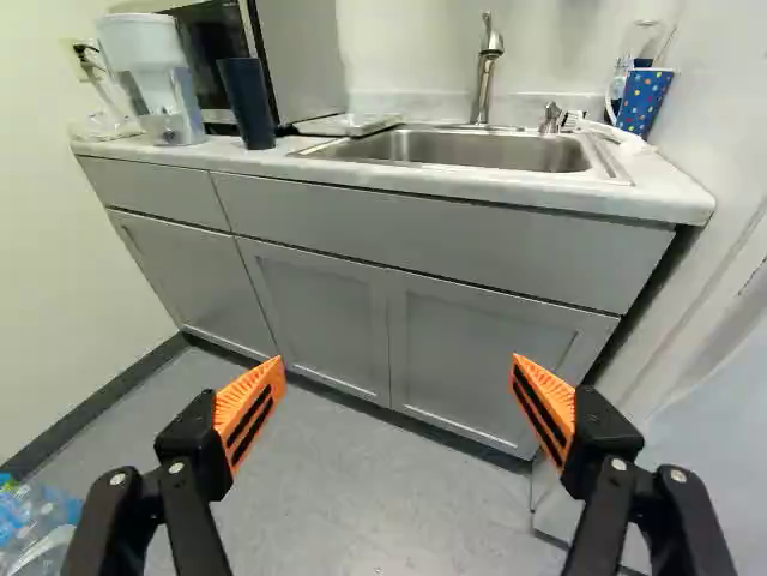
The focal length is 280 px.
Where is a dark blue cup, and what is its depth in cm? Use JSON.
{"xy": [247, 105], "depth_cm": 59.7}
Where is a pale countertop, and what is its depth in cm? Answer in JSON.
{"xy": [450, 183], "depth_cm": 46.8}
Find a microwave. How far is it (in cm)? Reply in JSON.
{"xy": [291, 60], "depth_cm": 74.1}
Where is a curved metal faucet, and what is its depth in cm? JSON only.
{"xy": [484, 73], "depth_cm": 74.5}
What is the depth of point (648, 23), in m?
0.623
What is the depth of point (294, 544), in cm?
72.6
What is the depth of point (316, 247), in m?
0.667
